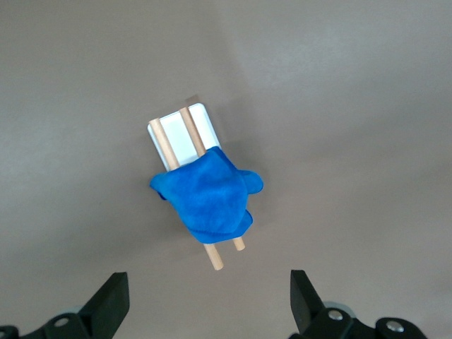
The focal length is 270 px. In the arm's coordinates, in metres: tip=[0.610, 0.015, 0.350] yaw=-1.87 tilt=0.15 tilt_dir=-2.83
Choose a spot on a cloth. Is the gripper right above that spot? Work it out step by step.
Cloth: pixel (207, 191)
Spot straight below the gripper: (206, 183)
Error right in the image: about 0.002 m
Error up in the image: about -0.010 m
Image right, in the arm's axes = (cos(yaw), sin(yaw)) = (cos(-1.87), sin(-1.87)) = (-0.295, -0.956)
Image up, in the arm's axes = (-sin(yaw), cos(yaw)) = (0.956, -0.295)
Move = error right * image right + error up * image up = 0.002 * (-0.295, -0.956) + (-0.010) * (0.956, -0.295) = (-0.010, 0.001) m
Target = tip + move = (0.610, 0.015) + (-0.010, 0.001) = (0.600, 0.016) m
Length of the move = sqrt((-0.010)^2 + 0.001^2) = 0.010 m
Lined up (within 0.02 m)? 0.010 < 0.02, so yes
